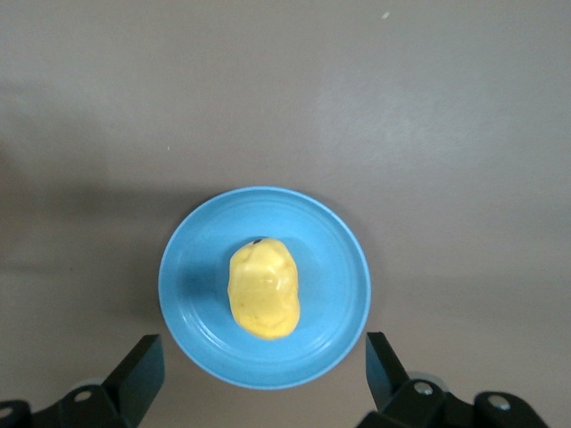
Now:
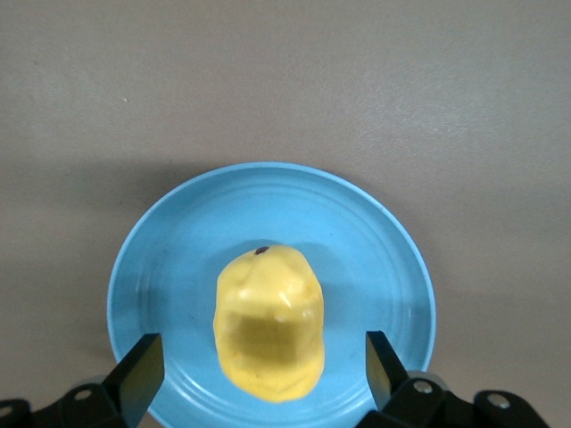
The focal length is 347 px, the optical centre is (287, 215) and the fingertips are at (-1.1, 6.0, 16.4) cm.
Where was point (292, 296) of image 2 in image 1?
[276, 267]
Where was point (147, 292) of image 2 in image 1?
[183, 273]
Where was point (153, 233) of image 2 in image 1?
[187, 234]
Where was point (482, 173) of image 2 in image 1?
[400, 189]
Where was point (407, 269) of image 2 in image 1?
[351, 253]
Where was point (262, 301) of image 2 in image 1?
[258, 271]
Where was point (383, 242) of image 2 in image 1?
[336, 236]
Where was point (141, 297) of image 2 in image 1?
[179, 276]
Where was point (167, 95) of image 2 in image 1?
[194, 142]
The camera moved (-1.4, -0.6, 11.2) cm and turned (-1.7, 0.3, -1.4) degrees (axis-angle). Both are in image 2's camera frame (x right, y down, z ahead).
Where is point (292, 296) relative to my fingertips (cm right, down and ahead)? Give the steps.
Same point in image 1: (276, 267)
Lens distortion: small
Corrected for the turn = (276, 267) rotated by (1.7, -0.3, 1.4) degrees = (273, 256)
Parallax in y = 256 − 296 = -40 px
Pixels from centre = 256 − 215 = 41 px
Depth = (focal length × move down − pixels from centre × move ahead) / parallax = (347 × (-0.6) − 41 × 11.2) / (-40) = (-208.2 − 459.2) / (-40) = -667.4 / (-40) = 16.7 cm
Right of the camera = (x − centre x) × depth / focal length = (292 − 287) × 16.7 / 347 = 0.2 cm
Down from the camera = (y − centre y) × depth / focal length = (296 − 215) × 16.7 / 347 = 3.9 cm
Offset = (right, down, depth) − fingertips = (0.2, 3.9, 16.7) − (-1.1, 6.0, 16.4) = (1.3, -2.1, 0.3) cm
Is that point where the fingertips would close? no
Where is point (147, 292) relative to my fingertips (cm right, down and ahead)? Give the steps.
Same point in image 1: (183, 273)
Lens distortion: small
Corrected for the turn = (183, 273) rotated by (1.7, -0.3, 1.4) degrees = (180, 260)
Parallax in x = 180 − 147 = 33 px
Pixels from centre = 180 − 287 = -107 px
Depth = (focal length × move right − pixels from centre × move ahead) / parallax = (347 × (-1.4) − (-107) × 11.2) / 33 = (-485.8 − (-1198.4)) / 33 = 712.6 / 33 = 21.6 cm
Right of the camera = (x − centre x) × depth / focal length = (147 − 287) × 21.6 / 347 = -8.7 cm
Down from the camera = (y − centre y) × depth / focal length = (292 − 215) × 21.6 / 347 = 4.8 cm
Offset = (right, down, depth) − fingertips = (-8.7, 4.8, 21.6) − (-1.1, 6.0, 16.4) = (-7.6, -1.2, 5.2) cm
Is that point where the fingertips would close? no
